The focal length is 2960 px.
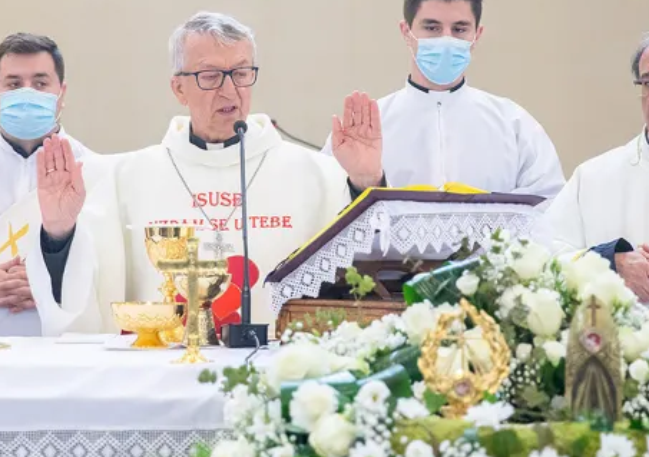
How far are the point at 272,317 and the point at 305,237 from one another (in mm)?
679

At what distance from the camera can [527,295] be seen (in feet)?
16.8

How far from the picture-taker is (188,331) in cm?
726

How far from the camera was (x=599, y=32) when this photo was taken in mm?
17196

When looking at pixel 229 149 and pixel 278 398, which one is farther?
pixel 229 149

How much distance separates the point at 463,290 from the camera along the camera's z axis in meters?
5.25

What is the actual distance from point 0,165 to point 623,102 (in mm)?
5315

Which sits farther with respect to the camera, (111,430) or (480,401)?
(111,430)

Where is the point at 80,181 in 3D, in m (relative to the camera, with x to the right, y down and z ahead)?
(-0.76, -0.15, 9.20)

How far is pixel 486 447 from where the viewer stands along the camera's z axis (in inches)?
176

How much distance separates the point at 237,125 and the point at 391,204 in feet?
1.96

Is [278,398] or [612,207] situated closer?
[278,398]

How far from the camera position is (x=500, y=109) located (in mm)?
13130

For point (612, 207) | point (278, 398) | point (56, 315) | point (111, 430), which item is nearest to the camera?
point (278, 398)

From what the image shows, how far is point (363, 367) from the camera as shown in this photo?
17.0 ft

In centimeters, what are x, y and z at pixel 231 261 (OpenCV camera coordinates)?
(-31, 11, 994)

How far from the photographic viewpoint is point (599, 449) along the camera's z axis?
444 centimetres

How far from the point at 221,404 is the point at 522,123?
6643 millimetres

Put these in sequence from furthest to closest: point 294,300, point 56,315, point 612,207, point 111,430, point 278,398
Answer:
point 612,207, point 56,315, point 294,300, point 111,430, point 278,398

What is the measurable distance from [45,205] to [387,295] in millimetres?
1827

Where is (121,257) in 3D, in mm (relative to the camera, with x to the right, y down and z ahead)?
(-687, 97, 10010)

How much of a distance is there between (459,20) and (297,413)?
7.58 metres

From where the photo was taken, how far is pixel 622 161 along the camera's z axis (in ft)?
38.1
